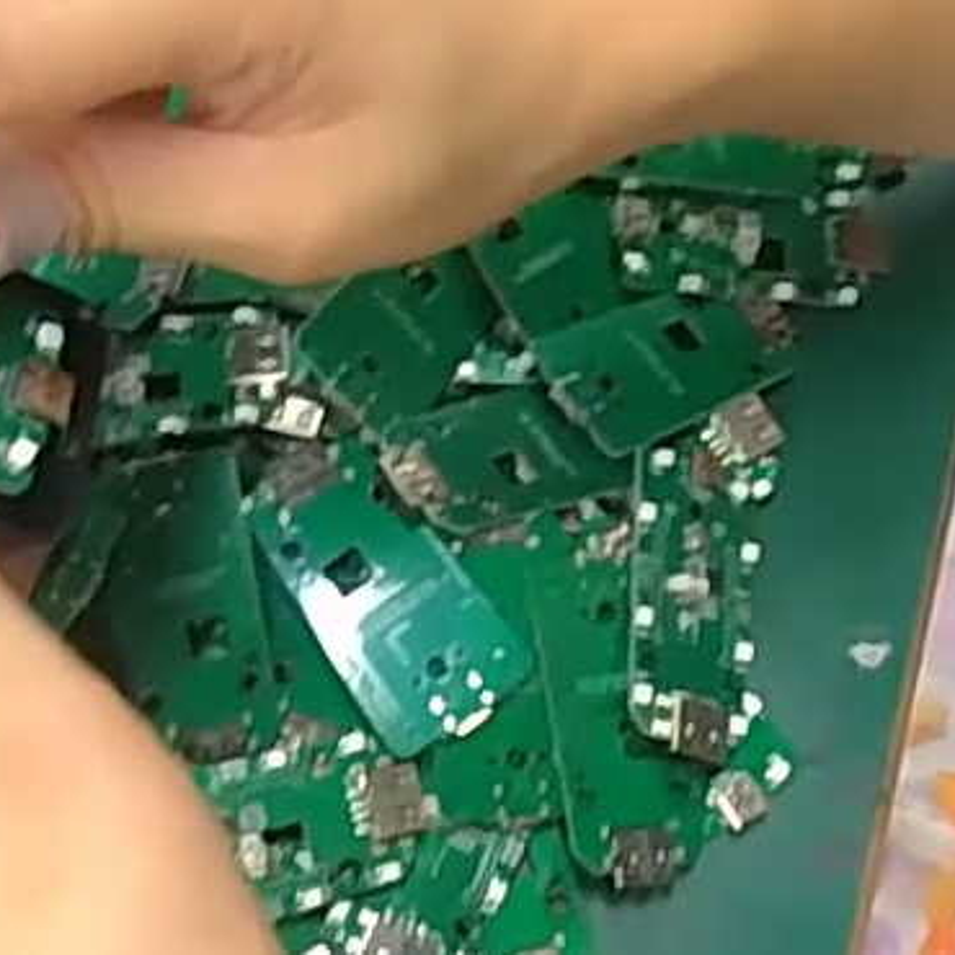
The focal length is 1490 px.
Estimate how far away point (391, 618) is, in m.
0.29
